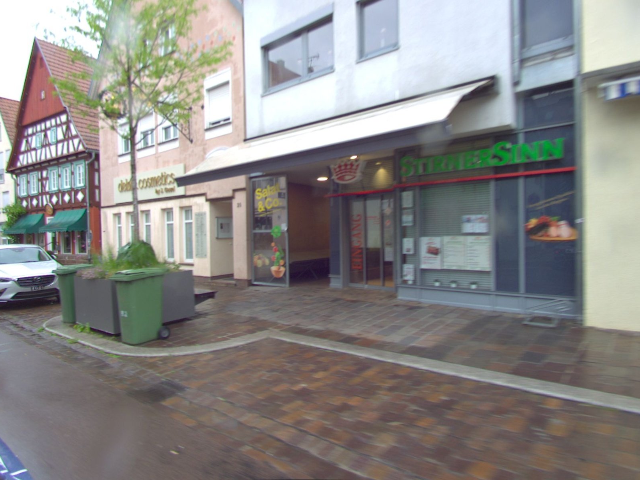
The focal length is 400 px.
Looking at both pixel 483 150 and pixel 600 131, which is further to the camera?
pixel 483 150

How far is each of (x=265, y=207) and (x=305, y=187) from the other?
108 inches

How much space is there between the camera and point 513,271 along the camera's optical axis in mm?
6794

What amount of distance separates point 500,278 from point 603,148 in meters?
2.40

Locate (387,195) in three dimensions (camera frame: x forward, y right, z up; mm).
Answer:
(9326, 1568, 1001)

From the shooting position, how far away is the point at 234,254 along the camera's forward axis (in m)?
11.4

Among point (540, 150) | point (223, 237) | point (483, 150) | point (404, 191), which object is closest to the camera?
point (540, 150)

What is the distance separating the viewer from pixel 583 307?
616 cm

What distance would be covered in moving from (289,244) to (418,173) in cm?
596

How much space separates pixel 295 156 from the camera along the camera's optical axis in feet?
20.6

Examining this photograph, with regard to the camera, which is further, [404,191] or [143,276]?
[404,191]

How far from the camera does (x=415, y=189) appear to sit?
7.96m

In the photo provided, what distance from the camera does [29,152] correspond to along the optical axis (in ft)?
76.8

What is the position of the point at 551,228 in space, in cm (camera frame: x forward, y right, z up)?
(645, 364, 18)

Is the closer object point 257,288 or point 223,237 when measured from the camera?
point 257,288

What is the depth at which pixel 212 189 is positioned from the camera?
1201 cm

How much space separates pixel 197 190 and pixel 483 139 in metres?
8.57

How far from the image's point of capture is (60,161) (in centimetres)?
2120

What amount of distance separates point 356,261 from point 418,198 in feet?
8.71

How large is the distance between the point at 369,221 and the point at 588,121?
15.7ft

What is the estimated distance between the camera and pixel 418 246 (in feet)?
26.3

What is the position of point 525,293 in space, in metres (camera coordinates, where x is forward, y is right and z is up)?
(6.67, 3.35, -0.85)

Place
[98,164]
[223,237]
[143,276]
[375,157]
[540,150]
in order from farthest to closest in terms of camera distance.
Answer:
1. [98,164]
2. [223,237]
3. [375,157]
4. [540,150]
5. [143,276]
